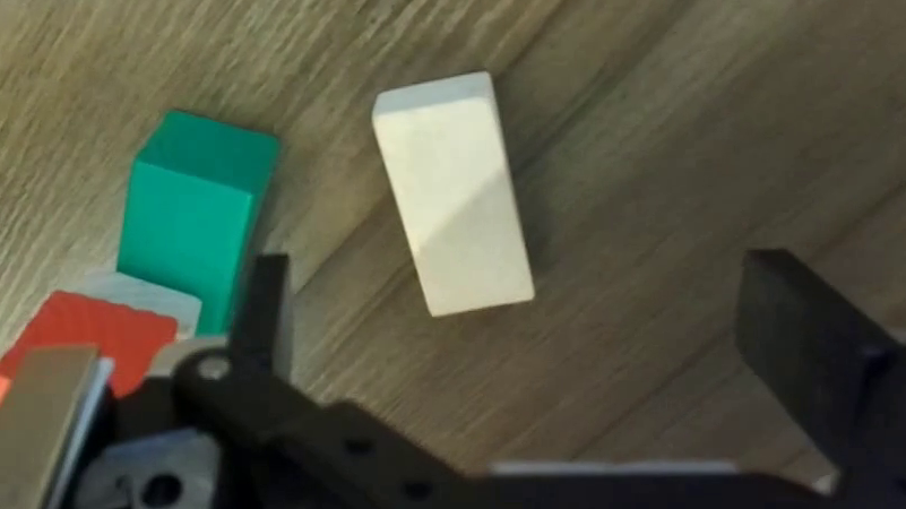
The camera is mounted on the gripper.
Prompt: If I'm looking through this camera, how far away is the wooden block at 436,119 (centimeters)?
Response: 19.3

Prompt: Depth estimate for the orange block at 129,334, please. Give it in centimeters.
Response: 18.2

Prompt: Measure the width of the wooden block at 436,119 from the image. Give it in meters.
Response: 0.028

